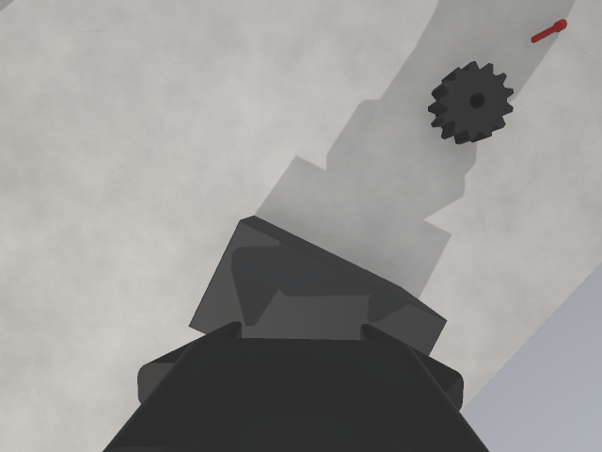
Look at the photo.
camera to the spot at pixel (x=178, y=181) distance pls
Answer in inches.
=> Roughly 9.4 in
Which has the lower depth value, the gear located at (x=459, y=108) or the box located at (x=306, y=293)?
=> The box
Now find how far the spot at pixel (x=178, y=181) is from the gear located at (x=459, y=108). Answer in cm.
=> Roughly 21.4 cm
